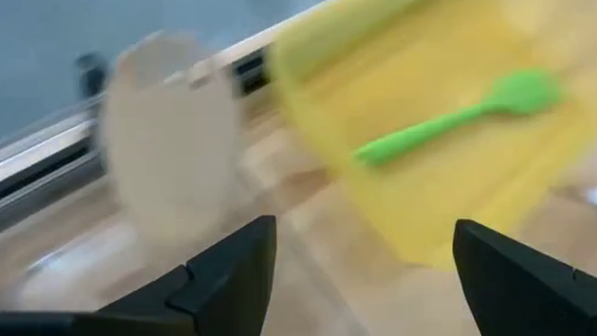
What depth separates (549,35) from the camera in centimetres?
36.5

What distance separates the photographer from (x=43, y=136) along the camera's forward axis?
27.1 centimetres

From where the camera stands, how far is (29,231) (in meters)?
0.265

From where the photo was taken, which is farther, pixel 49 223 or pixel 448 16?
pixel 448 16

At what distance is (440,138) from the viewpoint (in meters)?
0.315

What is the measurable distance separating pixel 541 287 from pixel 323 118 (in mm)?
255

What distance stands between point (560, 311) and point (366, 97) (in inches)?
10.87

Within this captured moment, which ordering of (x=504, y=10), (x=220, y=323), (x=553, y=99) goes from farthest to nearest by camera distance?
(x=504, y=10) → (x=553, y=99) → (x=220, y=323)

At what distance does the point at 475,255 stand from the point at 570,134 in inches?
12.42

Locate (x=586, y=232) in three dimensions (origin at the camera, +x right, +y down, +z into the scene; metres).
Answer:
(0.237, 0.053, 0.296)

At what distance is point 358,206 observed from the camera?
28.8 cm

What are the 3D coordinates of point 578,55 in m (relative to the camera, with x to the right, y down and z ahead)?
(0.277, -0.112, 0.360)

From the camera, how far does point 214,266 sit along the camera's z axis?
0.077m

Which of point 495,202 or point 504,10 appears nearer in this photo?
point 495,202

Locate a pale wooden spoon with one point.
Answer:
[172,146]

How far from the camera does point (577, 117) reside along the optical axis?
1.098 feet

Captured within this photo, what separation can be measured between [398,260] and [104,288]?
0.199 metres

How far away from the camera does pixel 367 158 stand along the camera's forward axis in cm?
29.4
